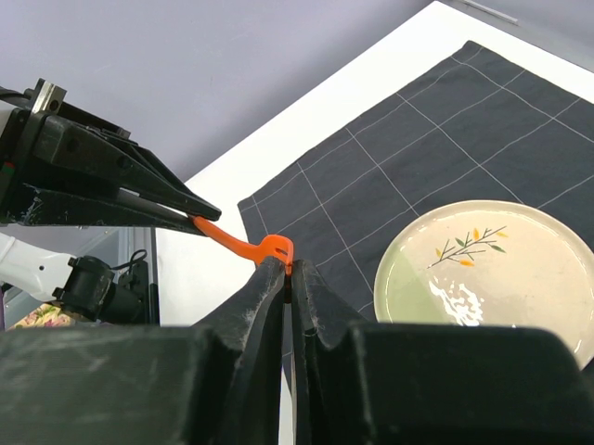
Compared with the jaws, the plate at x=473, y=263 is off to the right.
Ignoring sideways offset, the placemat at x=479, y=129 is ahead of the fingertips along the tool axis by 12.4 inches.
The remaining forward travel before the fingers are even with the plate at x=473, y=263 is 5.2 inches.
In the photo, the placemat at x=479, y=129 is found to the right of the gripper.
